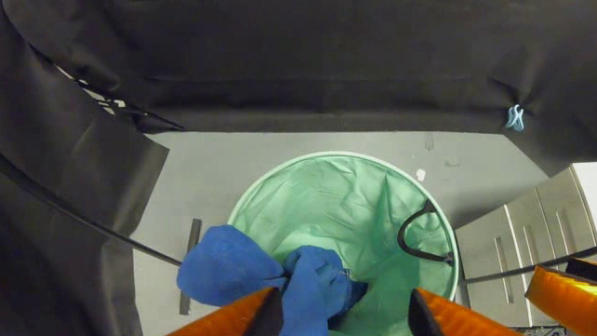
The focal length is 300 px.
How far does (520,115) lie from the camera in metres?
1.000

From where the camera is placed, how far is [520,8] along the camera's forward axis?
1.753ft

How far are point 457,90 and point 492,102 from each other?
205 mm

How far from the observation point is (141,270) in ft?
2.609

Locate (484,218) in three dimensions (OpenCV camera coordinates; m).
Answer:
(0.506, 0.160, 0.690)

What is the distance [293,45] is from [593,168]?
0.790 m

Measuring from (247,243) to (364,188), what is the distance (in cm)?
29.2

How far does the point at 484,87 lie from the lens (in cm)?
85.9

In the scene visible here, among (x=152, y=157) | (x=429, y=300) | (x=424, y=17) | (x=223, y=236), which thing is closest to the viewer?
(x=429, y=300)

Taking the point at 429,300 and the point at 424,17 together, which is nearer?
the point at 429,300

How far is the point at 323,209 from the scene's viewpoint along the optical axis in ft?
2.333

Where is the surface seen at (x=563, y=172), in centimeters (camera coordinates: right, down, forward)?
(51.5, 1.0, 41.1)

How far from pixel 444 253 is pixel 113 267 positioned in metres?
0.900

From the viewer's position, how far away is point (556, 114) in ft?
3.036

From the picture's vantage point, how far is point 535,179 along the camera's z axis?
95.1 cm

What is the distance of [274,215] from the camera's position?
0.587 meters

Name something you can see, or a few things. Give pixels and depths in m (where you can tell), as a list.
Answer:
- grey metal cabinet (529, 238): 0.502 m
- dark rail (64, 210)
- blue garment (264, 275)
- round green mesh hamper (325, 201)

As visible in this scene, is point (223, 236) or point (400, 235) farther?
point (400, 235)
